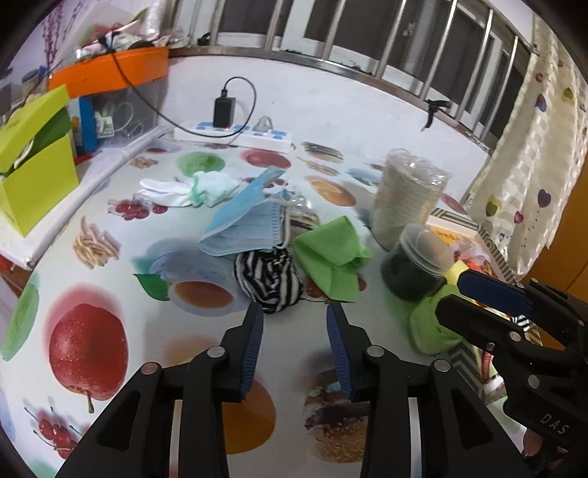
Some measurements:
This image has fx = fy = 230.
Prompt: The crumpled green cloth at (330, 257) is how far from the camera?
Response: 20.9 centimeters

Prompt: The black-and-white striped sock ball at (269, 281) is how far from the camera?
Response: 18.1 centimeters

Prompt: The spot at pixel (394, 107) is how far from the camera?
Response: 45.6 centimeters

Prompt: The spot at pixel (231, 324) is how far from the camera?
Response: 16.8 centimeters

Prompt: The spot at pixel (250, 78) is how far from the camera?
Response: 41.7 centimeters

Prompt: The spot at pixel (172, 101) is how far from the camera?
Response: 43.5 centimeters

